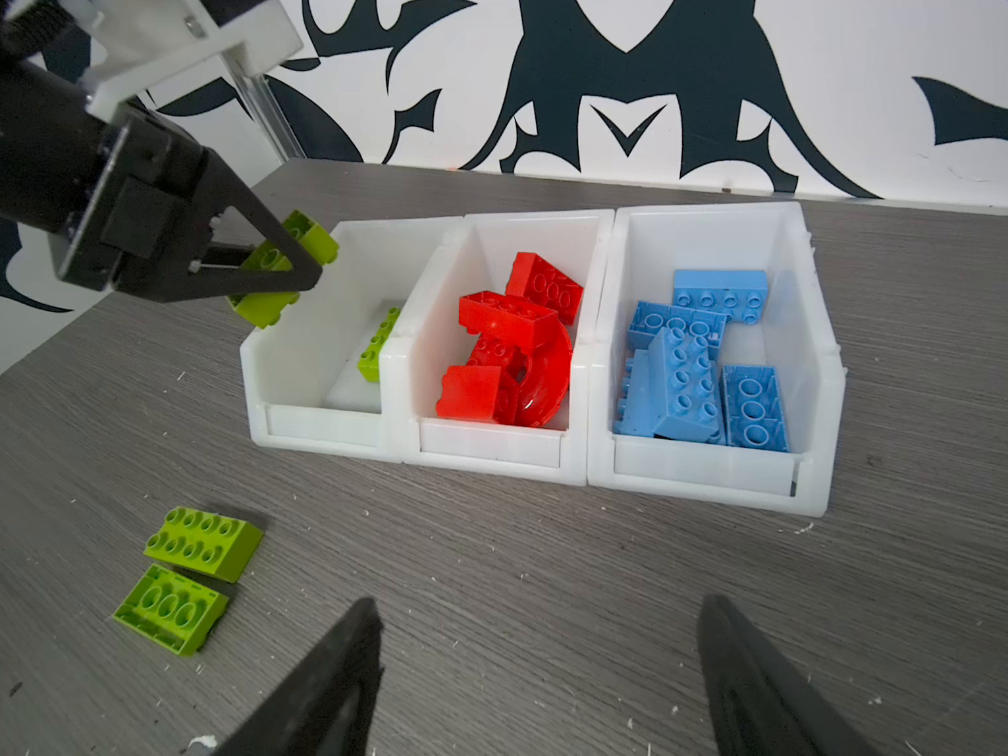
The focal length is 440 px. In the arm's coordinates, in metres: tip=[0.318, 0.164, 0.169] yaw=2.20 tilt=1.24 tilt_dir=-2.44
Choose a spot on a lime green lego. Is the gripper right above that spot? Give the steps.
Lime green lego: pixel (169, 609)
Spot straight below the gripper: (609, 725)
Offset right in the picture ~ -0.264 m
Offset up in the picture ~ 0.061 m
Picture right, in the arm's axes = (cos(yaw), sin(yaw)) = (cos(2.20), sin(2.20)) = (-0.589, 0.808)
Picture up, in the arm's axes = (-sin(yaw), cos(yaw)) = (-0.808, -0.589)
Move = offset right * picture right + offset up * picture up = -0.264 * (-0.589, 0.808) + 0.061 * (-0.808, -0.589) = (0.106, -0.249) m
New position = tip + move = (0.318, 0.164) + (0.106, -0.249) = (0.424, -0.085) m
Distance to move = sqrt(0.106**2 + (-0.249)**2) = 0.271 m
Lined up (within 0.02 m)? 0.271 >= 0.02, so no
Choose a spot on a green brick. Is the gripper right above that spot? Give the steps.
Green brick: pixel (209, 543)
Spot straight below the gripper: (609, 725)
Offset right in the picture ~ -0.242 m
Offset up in the picture ~ 0.092 m
Picture right, in the arm's axes = (cos(yaw), sin(yaw)) = (cos(2.20), sin(2.20)) = (-0.589, 0.808)
Picture up, in the arm's axes = (-sin(yaw), cos(yaw)) = (-0.808, -0.589)
Move = offset right * picture right + offset up * picture up = -0.242 * (-0.589, 0.808) + 0.092 * (-0.808, -0.589) = (0.068, -0.250) m
New position = tip + move = (0.318, 0.164) + (0.068, -0.250) = (0.386, -0.086) m
Distance to move = sqrt(0.068**2 + (-0.250)**2) = 0.259 m
Lined up (within 0.02 m)? 0.259 >= 0.02, so no
